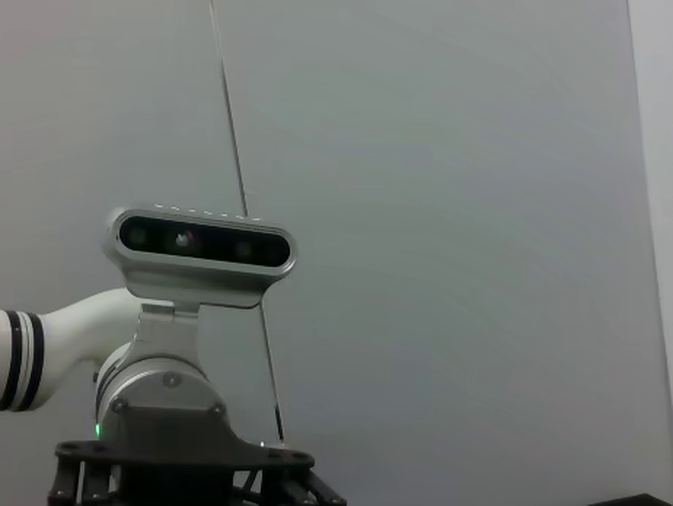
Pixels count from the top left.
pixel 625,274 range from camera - 89.1 centimeters
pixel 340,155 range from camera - 81.1 centimeters
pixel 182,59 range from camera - 77.2 centimeters
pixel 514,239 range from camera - 86.1 centimeters
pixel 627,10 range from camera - 86.3 centimeters
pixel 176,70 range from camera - 77.1 centimeters
